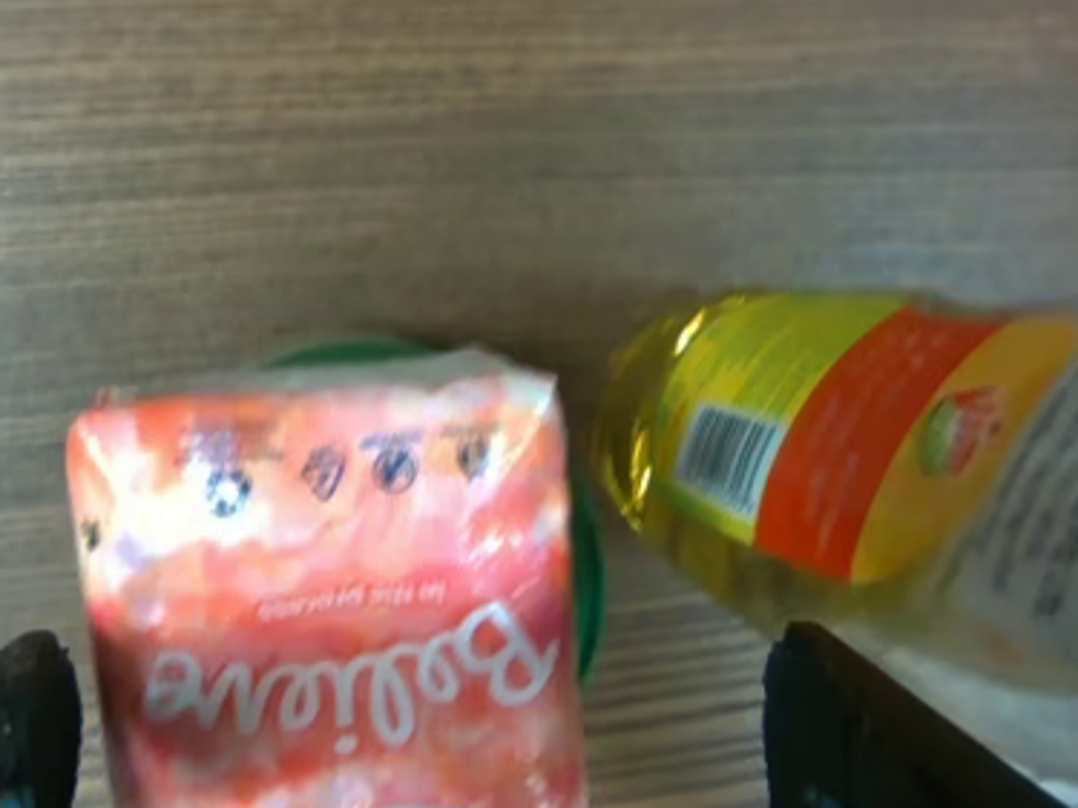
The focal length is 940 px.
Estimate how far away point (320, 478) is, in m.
0.092
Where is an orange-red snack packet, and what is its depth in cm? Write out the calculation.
Pixel: (323, 507)
Endpoints: (94, 634), (570, 606)
Apparent size = sqrt((570 - 94)^2 + (634 - 606)^2) = 477 px
Real size ≈ 4.9 cm
Distance from the camera = focal length * real size / apparent size = 940 * 4.9 / 477 = 9.7 cm
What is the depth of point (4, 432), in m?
0.202
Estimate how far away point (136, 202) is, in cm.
20.2
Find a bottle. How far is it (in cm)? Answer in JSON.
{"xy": [1007, 490], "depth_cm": 10.1}
